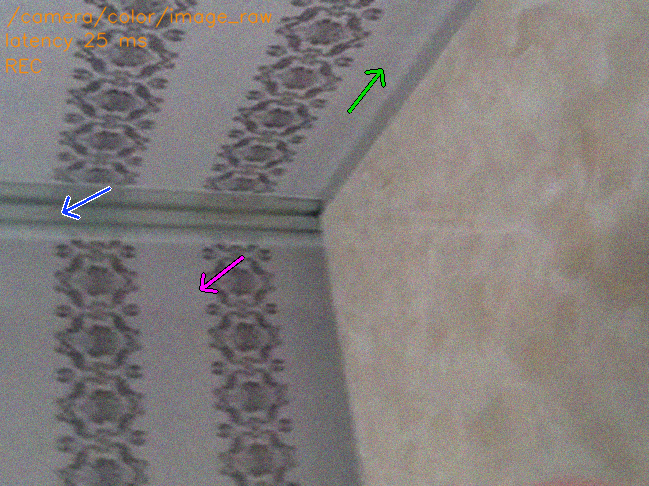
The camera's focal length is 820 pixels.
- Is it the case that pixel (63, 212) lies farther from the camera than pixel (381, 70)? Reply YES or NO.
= YES.
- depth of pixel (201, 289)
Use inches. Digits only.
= 32.6
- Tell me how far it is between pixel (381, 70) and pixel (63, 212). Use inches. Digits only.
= 12.9
